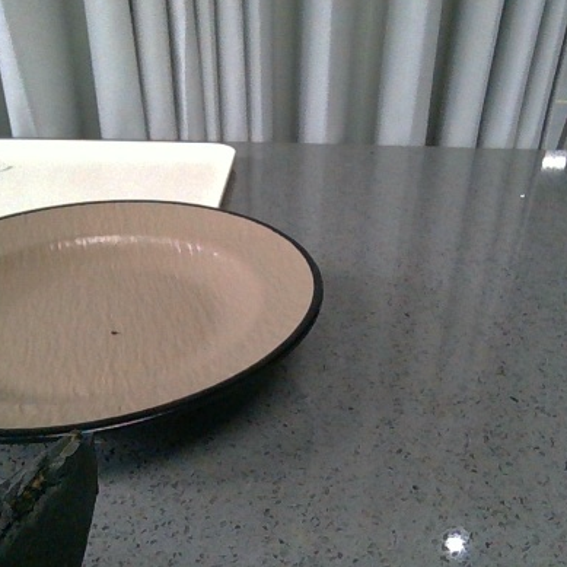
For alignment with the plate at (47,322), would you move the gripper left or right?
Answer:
left
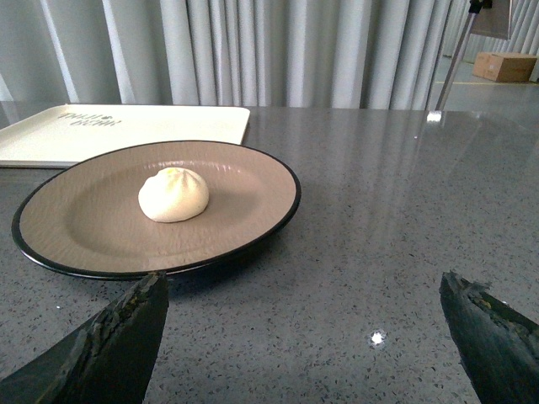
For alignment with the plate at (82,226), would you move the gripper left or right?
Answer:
left
